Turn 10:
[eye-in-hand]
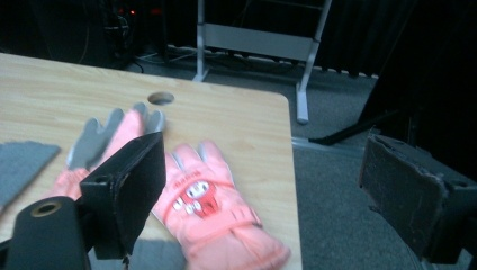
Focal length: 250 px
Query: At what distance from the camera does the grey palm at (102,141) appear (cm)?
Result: 31.7 cm
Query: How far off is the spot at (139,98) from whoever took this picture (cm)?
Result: 46.5 cm
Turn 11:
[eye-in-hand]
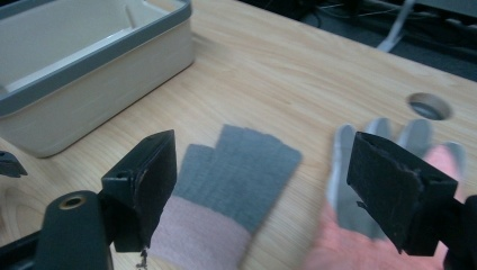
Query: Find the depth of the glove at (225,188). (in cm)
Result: 23.1 cm
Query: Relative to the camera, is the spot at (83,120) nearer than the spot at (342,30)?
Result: yes
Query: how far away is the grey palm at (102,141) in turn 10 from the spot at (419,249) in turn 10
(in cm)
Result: 33.9 cm
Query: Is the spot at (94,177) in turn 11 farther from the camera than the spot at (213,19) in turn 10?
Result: no
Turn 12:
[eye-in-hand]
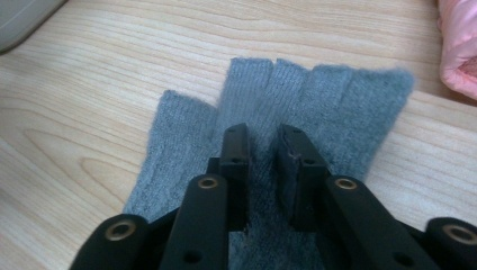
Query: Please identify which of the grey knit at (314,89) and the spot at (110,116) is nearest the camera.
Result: the grey knit at (314,89)
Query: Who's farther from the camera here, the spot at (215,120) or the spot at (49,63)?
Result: the spot at (49,63)
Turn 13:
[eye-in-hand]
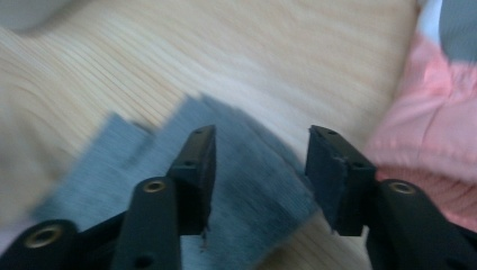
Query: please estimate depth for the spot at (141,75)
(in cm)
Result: 17.9 cm
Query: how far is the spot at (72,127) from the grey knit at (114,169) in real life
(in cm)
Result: 6.6 cm
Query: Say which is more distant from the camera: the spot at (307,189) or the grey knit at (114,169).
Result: the grey knit at (114,169)
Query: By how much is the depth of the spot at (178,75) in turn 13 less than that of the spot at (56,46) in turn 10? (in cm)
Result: 135.4 cm
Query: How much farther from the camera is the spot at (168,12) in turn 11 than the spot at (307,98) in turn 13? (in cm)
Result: 21.0 cm
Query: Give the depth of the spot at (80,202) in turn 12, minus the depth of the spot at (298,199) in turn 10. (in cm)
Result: -92.4 cm
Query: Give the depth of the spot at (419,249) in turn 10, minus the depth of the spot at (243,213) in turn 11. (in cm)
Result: -15.0 cm
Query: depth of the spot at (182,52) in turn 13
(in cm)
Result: 18.3 cm
